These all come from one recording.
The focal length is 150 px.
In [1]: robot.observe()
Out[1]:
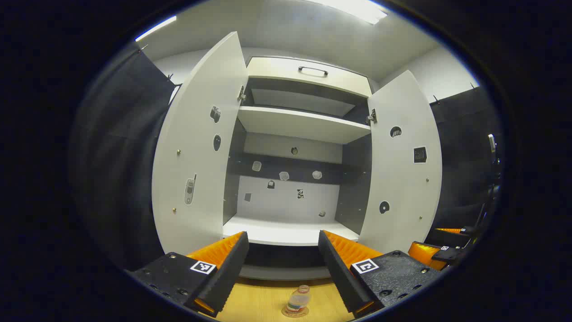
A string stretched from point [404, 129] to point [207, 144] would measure 50.2 centimetres.
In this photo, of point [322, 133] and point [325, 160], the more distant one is point [325, 160].
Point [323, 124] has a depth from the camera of 49.8 centimetres.
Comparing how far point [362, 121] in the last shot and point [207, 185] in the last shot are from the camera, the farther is point [362, 121] in the last shot.
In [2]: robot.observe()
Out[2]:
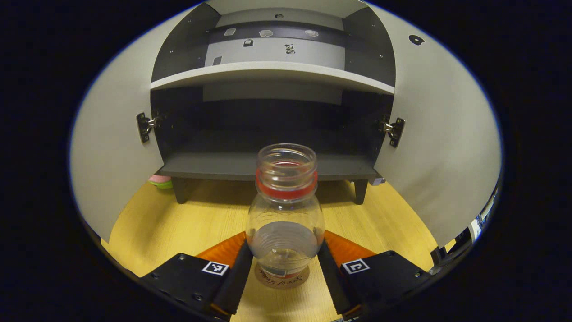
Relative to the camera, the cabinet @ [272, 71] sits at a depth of 18.1 centimetres.
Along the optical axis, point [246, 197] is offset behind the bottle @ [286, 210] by 25.1 centimetres.
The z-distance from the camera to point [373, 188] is 39.1 centimetres.
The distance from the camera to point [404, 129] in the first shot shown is 29.4 centimetres.
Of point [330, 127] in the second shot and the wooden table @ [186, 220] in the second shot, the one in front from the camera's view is the wooden table @ [186, 220] in the second shot.
